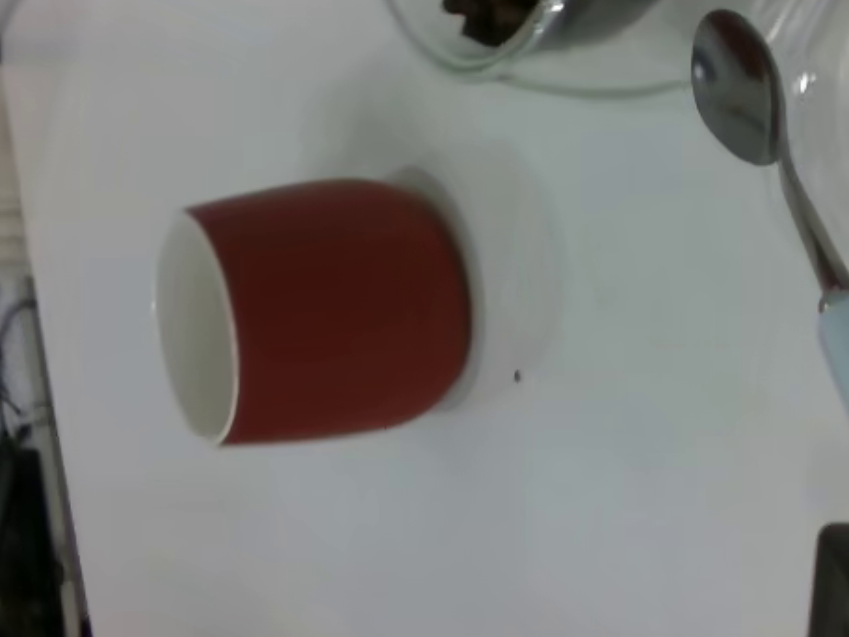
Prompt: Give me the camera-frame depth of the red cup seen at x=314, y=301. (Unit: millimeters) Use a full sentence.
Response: The z-distance from the camera to the red cup seen at x=314, y=301 is 356 mm.

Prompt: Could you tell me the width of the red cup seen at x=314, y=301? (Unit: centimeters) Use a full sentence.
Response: Width-wise, the red cup seen at x=314, y=301 comes in at 11.2 cm.

